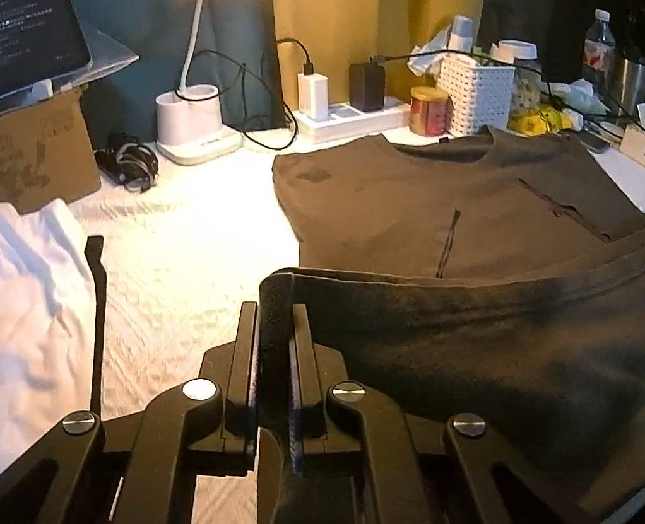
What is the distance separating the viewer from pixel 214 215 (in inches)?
14.64

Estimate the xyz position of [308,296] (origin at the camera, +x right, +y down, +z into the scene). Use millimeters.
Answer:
(-5, 12, 135)

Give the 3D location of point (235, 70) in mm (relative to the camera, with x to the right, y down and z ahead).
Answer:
(-115, -262, 477)

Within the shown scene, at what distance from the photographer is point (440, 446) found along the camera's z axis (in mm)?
69

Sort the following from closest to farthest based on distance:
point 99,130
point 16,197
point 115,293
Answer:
point 115,293 → point 16,197 → point 99,130

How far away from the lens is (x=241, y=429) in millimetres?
72

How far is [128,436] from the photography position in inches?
2.57

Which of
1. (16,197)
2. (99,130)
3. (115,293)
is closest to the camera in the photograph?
(115,293)

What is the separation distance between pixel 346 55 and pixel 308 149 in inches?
6.26

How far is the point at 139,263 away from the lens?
0.311 metres

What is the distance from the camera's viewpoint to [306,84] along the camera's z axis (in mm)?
486

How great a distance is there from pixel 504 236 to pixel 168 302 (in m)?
0.312

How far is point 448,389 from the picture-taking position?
146 mm

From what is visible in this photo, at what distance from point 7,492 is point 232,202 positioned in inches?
14.52

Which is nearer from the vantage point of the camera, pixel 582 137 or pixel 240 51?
pixel 240 51

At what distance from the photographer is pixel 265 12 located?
1.422 feet

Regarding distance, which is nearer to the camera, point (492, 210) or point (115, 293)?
point (115, 293)

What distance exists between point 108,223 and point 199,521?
0.298 metres

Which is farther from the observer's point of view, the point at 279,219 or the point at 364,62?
the point at 364,62

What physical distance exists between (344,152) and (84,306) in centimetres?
34.2

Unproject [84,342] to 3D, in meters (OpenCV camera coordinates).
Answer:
(-0.161, 0.060, 0.228)

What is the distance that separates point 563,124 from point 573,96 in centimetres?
5.4

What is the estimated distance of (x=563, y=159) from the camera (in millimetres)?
462
